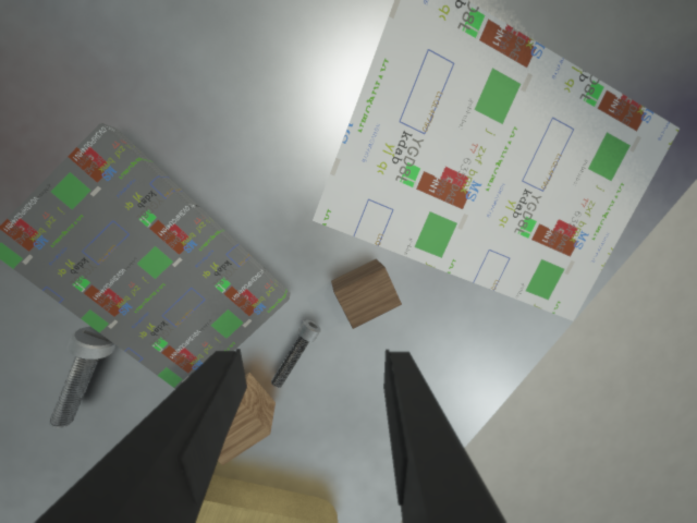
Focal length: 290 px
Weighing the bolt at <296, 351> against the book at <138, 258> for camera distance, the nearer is the book.
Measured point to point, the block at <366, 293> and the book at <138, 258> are 7.2 inches apart.
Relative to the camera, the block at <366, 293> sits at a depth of 9.6 inches.
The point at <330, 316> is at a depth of 11.1 inches.
